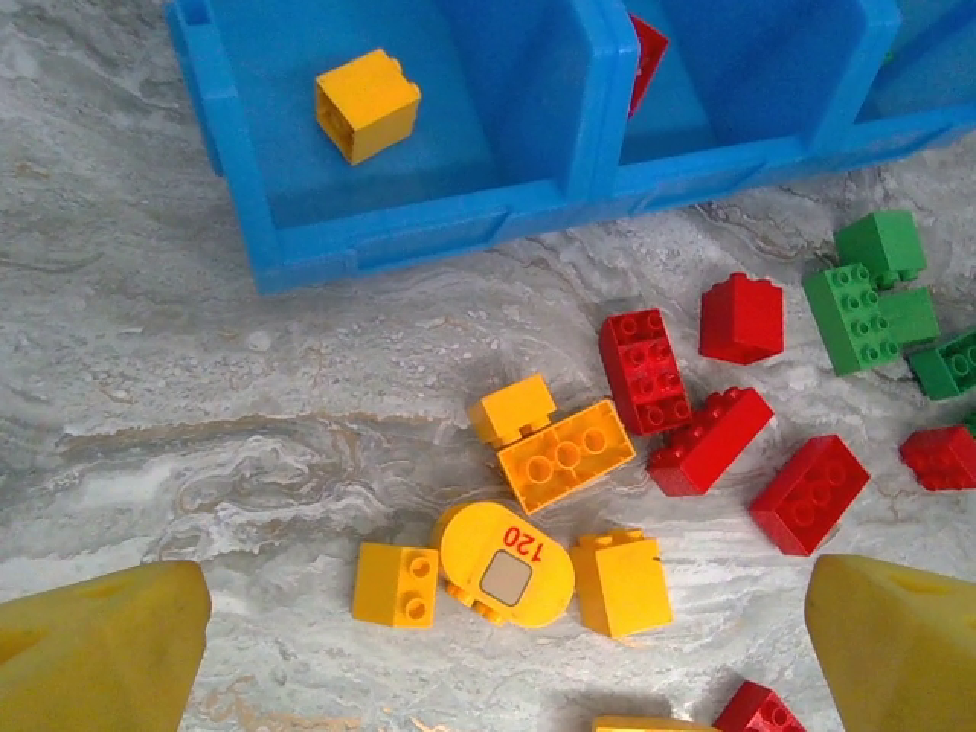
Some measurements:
If I tell you to grab whichever is farther right in the image, which do you take, the red lego near (x=703, y=449) or the orange-yellow lego near (x=546, y=465)? the red lego
Is more or less of the blue bin near (x=770, y=92) found on the photo's right half than on its left half? more
With the camera held level facing north, which way from centre lies the red lego near (x=703, y=449), east or west? east
